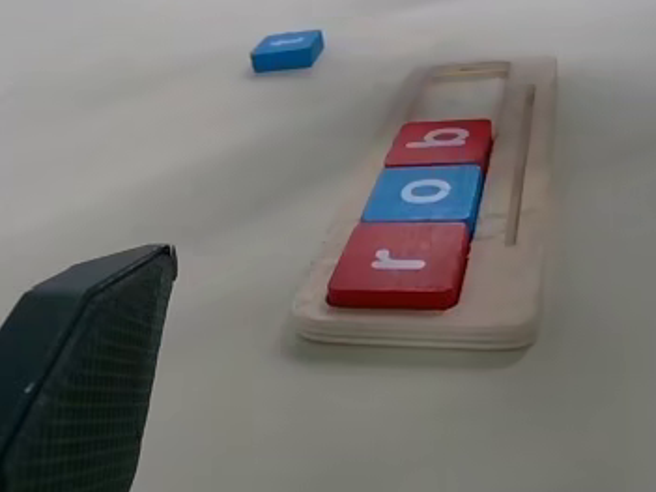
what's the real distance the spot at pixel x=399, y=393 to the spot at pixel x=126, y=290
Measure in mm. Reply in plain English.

My estimate is 107 millimetres.

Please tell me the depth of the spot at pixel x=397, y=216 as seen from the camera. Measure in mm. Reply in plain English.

216 millimetres from the camera.

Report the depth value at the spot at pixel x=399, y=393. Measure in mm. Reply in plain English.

178 millimetres, roughly.

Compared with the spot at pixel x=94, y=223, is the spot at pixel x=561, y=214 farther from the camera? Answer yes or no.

no

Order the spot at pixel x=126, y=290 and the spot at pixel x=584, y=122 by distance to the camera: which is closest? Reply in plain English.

The spot at pixel x=126, y=290 is closest.

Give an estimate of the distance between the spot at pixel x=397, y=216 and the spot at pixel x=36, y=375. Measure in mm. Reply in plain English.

approx 158 millimetres

